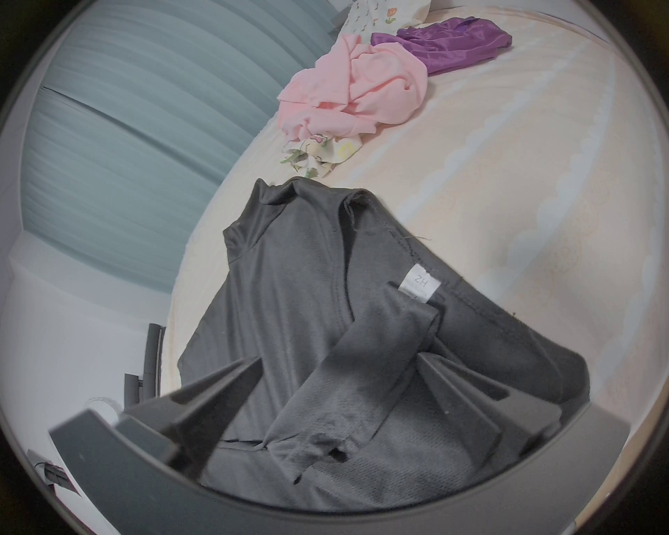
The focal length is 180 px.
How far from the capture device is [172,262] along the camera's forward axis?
1.591 metres

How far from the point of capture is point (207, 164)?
3.642 ft

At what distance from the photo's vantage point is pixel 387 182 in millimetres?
143

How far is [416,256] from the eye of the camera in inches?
4.20

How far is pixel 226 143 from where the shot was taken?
106.1 cm

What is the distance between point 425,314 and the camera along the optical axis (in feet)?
0.290

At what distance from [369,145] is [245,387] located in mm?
233

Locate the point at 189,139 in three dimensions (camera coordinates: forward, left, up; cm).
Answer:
(92.1, 106.2, 94.0)

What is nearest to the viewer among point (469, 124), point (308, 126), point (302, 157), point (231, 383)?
point (231, 383)

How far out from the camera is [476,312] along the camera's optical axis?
7.7 cm

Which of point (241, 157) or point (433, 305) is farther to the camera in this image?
point (241, 157)

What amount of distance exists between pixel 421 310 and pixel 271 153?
1.658 feet

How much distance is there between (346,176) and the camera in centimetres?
17.9

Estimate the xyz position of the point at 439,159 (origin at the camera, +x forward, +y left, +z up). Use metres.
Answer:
(0.117, -0.083, 0.086)

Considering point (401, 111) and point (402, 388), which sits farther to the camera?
point (401, 111)

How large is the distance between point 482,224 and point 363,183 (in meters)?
0.109

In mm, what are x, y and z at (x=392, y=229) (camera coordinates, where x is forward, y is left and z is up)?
(122, -41, 27)

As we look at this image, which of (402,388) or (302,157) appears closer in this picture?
(402,388)

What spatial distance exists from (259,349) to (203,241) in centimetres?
66.8

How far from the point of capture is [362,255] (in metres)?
0.134

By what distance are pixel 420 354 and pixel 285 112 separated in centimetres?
33.2

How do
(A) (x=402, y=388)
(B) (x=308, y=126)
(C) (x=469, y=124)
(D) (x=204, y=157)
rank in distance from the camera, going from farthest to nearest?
(D) (x=204, y=157) > (B) (x=308, y=126) > (C) (x=469, y=124) > (A) (x=402, y=388)

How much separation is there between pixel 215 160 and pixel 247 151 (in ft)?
1.993
